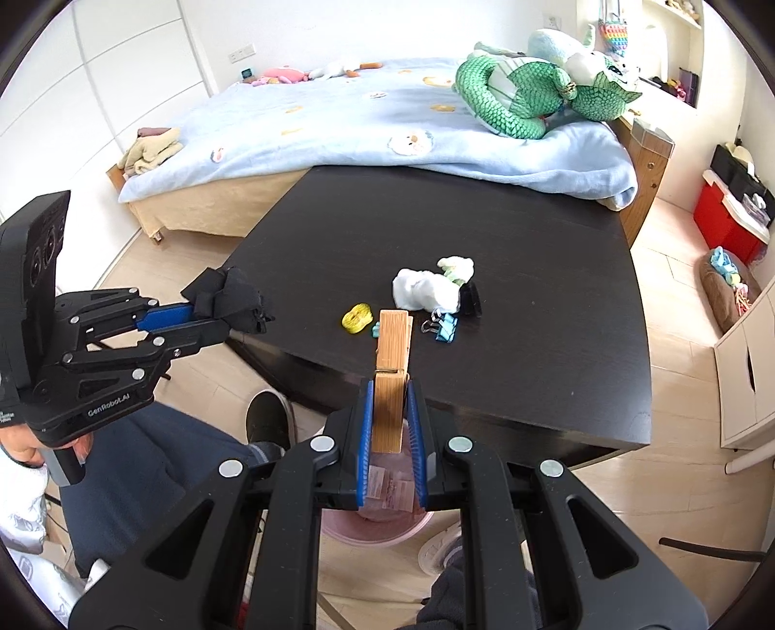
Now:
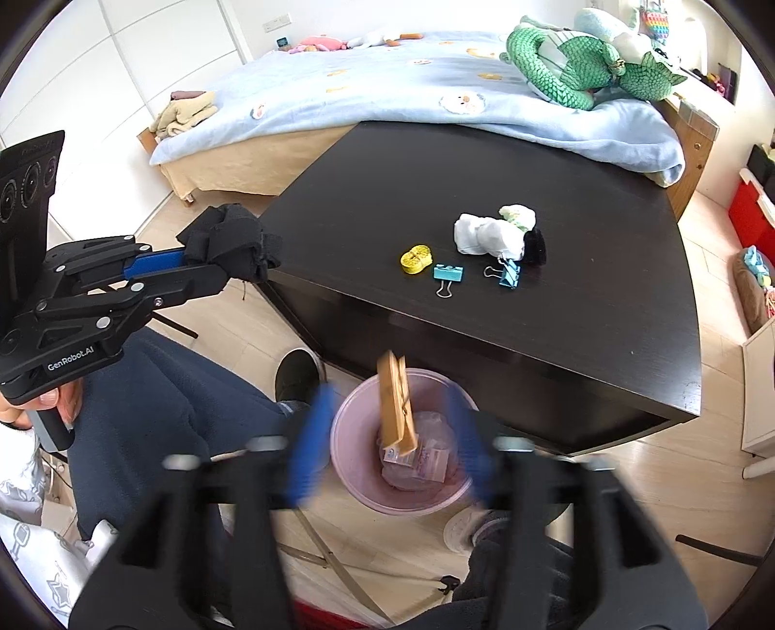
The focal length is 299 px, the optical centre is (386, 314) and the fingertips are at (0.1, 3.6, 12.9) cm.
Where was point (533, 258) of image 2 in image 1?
[469, 310]
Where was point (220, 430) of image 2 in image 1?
[196, 476]
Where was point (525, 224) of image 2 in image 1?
[461, 276]
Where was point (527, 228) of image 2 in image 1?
[463, 280]
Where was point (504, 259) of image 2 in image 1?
[440, 314]
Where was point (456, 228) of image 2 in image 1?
[394, 286]
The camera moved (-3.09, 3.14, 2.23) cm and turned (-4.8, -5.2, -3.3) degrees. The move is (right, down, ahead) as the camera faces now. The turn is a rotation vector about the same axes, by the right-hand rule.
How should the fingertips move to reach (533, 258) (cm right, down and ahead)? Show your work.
Same point in image 1: (469, 310)
Lens distortion: too large to triangulate
Depth by eye ≈ 25.3 cm
Right of the camera ≈ 13.8 cm
Down from the camera ≈ -5.2 cm
Offset = (right, down, depth) − fingertips = (13.8, -5.2, 25.3) − (0.1, 3.6, 12.9) = (13.7, -8.8, 12.4) cm
Between the fingers? no
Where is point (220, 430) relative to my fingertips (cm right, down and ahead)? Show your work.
Same point in image 1: (196, 476)
Lens distortion: too large to triangulate
Depth by eye ≈ 28.7 cm
Right of the camera ≈ -19.2 cm
Down from the camera ≈ 13.4 cm
Offset = (right, down, depth) − fingertips = (-19.2, 13.4, 28.7) − (0.1, 3.6, 12.9) = (-19.3, 9.8, 15.8) cm
Between the fingers? no
